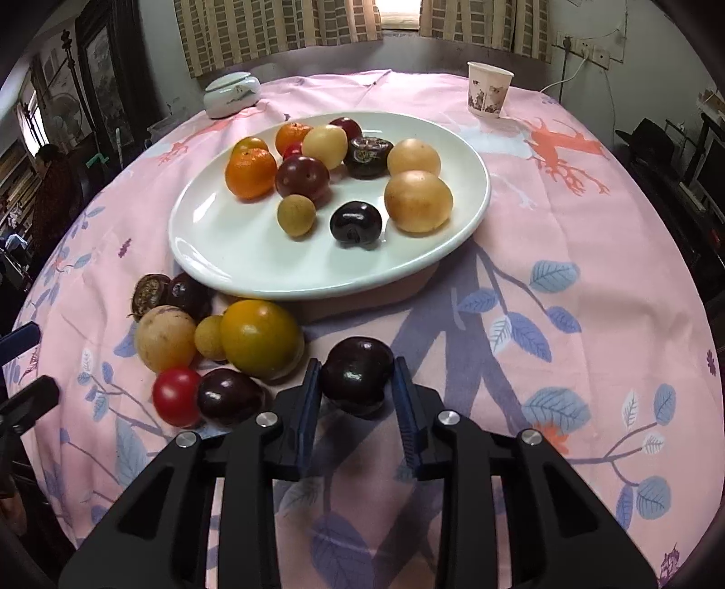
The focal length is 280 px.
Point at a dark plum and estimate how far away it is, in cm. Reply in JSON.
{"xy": [357, 374], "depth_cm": 10.4}
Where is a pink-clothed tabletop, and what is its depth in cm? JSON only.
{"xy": [589, 254], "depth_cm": 15.3}
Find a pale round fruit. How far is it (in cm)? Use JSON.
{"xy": [164, 337], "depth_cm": 12.0}
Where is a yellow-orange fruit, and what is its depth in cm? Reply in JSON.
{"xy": [261, 337], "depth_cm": 11.6}
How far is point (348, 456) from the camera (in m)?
0.111
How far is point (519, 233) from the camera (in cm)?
17.5
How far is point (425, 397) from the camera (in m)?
0.093
